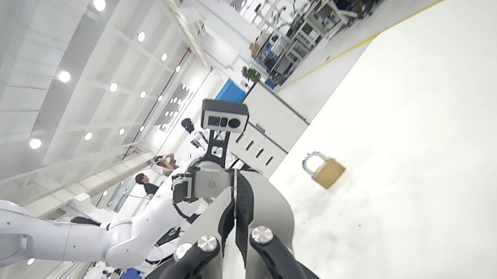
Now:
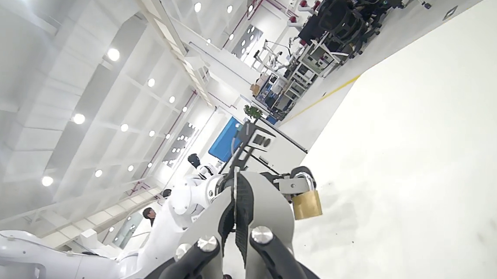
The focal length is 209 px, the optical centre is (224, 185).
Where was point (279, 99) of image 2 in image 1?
[279, 61]
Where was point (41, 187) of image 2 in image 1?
[30, 149]
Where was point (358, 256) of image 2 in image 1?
[363, 241]
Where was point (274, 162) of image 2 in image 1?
[271, 130]
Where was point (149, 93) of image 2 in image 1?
[139, 48]
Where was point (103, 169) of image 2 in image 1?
[93, 131]
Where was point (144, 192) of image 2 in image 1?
[136, 156]
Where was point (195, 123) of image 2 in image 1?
[189, 84]
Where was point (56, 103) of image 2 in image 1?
[38, 59]
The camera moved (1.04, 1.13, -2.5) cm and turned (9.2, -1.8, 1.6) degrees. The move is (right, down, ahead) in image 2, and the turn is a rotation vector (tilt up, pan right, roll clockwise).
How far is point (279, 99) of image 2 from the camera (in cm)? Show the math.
Same point in image 1: (279, 61)
Lens distortion: small
Without the rotation = (279, 61) rotated by (-9.2, 1.8, -1.6) degrees = (279, 101)
Disparity in y = 101 - 99 = 2 px, too small to triangulate
Depth by eye: about 592.6 cm
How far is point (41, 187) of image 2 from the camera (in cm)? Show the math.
Same point in image 1: (30, 149)
Lens distortion: too large to triangulate
Depth by eye: about 356.7 cm
